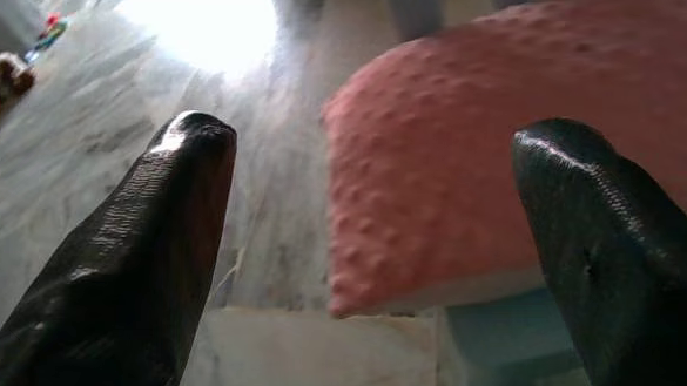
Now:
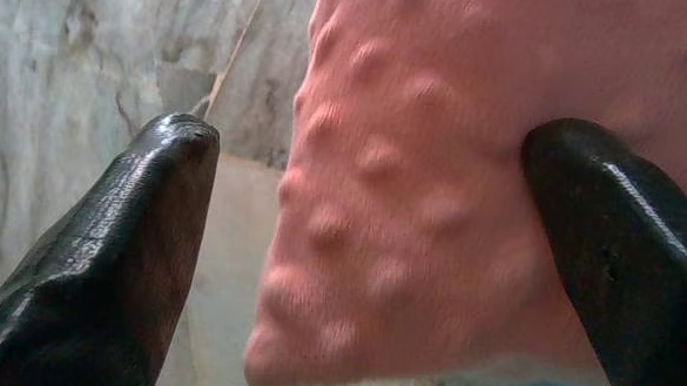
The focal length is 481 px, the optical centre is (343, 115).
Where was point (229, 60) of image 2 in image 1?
[247, 237]
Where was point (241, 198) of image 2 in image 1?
[271, 340]
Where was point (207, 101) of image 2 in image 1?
[233, 271]
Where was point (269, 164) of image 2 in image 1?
[290, 309]
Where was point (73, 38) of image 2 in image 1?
hidden
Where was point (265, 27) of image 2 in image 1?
[271, 209]
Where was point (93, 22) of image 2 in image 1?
hidden
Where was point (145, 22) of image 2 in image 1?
hidden
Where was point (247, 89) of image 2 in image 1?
[264, 256]
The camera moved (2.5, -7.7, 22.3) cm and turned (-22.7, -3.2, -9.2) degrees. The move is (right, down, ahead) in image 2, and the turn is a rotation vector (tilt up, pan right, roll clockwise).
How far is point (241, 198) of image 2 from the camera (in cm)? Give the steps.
Same point in image 1: (271, 340)
Lens distortion: small
Without the rotation = (271, 340) rotated by (22.7, 3.2, 9.2) degrees = (287, 124)
Disparity in y = 124 - 198 = -74 px
Pixels from centre = 124 - 115 = 9 px
Depth = (focal length * move down - pixels from centre * move ahead) / disparity = (481 * (-7.7) - 9 * 22.3) / (-74) = (-3703.7 - 200.7) / (-74) = -3904.4 / (-74) = 52.8 cm
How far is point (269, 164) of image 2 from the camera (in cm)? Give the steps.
Same point in image 1: (290, 309)
Lens distortion: small
Without the rotation = (290, 309) rotated by (22.7, 3.2, 9.2) degrees = (307, 101)
Disparity in y = 101 - 164 = -63 px
Pixels from centre = 101 - 115 = -14 px
Depth = (focal length * move down - pixels from centre * move ahead) / disparity = (481 * (-7.7) - (-14) * 22.3) / (-63) = (-3703.7 - (-312.2)) / (-63) = -3391.5 / (-63) = 53.8 cm
